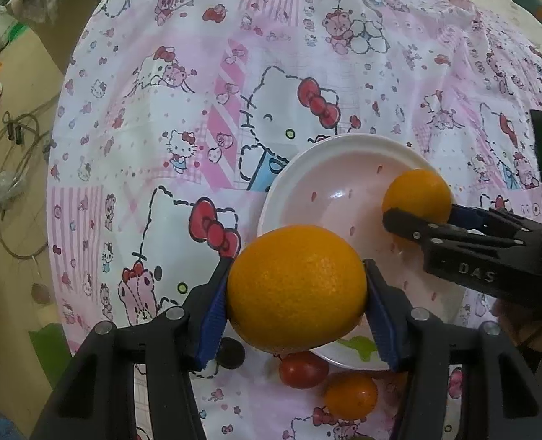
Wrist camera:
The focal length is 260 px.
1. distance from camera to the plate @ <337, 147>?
206 millimetres.
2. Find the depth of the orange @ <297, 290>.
85 millimetres.
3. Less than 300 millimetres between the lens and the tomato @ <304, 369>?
Yes.
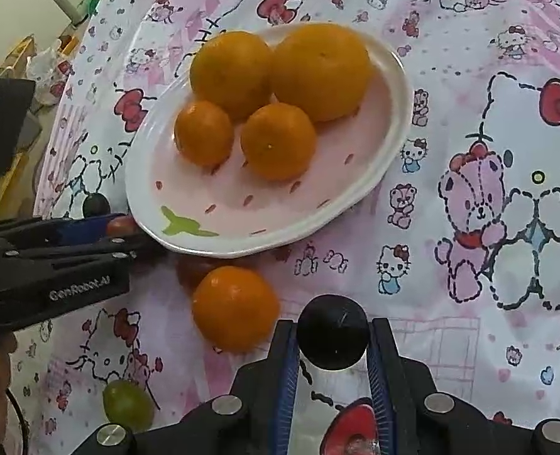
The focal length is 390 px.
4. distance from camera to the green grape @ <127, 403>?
185 millimetres.
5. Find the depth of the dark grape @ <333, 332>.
110 millimetres.
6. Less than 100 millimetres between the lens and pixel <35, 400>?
No.
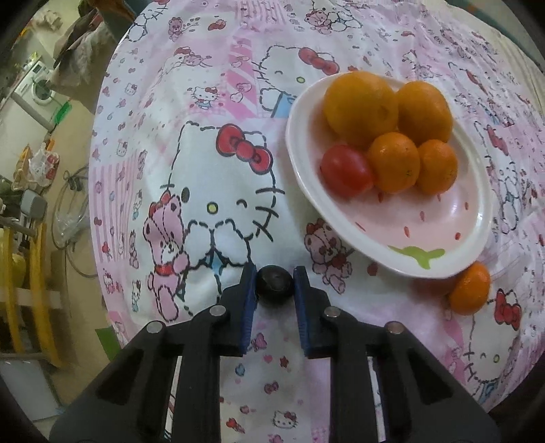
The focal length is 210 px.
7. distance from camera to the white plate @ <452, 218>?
131 millimetres.
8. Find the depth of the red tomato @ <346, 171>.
124 millimetres.
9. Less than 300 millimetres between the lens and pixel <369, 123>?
Yes.
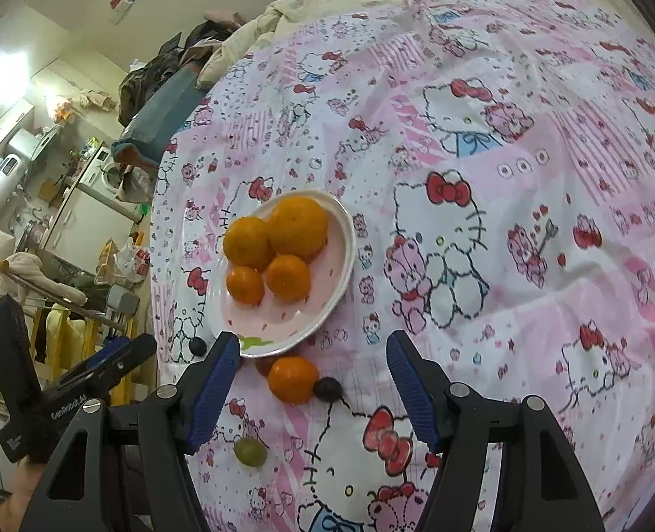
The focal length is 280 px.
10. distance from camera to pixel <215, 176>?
452 millimetres.
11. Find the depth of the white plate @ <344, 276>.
237 millimetres.
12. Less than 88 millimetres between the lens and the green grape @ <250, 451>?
No.
